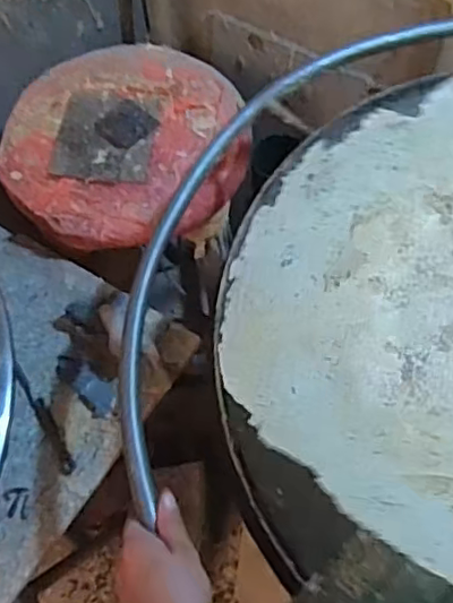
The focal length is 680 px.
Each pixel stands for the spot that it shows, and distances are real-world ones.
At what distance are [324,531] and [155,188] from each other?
48.9 cm

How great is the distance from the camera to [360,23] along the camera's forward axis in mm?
1074

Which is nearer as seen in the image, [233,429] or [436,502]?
[436,502]

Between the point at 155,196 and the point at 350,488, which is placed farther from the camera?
the point at 155,196

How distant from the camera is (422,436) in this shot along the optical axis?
0.530 metres

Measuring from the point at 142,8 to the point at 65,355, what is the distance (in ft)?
2.454

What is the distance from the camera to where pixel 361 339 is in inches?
22.97

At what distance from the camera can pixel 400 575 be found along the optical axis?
474 millimetres

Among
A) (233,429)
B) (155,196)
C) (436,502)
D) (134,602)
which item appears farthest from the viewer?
(155,196)

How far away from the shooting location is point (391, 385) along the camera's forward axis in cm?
56.4

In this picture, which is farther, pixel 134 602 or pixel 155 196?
pixel 155 196

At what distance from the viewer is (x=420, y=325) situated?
1.940ft

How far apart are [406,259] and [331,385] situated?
0.483ft

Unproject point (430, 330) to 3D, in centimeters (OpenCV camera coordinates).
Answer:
(18.2, 2.6, 58.8)

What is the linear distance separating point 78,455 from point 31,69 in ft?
2.133

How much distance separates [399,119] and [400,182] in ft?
0.293

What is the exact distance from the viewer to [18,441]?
30.49 inches

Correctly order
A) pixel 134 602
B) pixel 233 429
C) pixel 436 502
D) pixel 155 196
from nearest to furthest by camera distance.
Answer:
pixel 436 502, pixel 134 602, pixel 233 429, pixel 155 196

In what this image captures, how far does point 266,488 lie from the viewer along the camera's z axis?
1.776 feet

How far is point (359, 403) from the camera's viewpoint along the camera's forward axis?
55.2 cm

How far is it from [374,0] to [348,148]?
0.483 metres

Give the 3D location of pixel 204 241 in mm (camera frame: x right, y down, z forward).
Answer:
(-29, -84, 956)

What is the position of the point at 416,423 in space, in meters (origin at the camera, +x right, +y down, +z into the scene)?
(0.155, 0.100, 0.542)
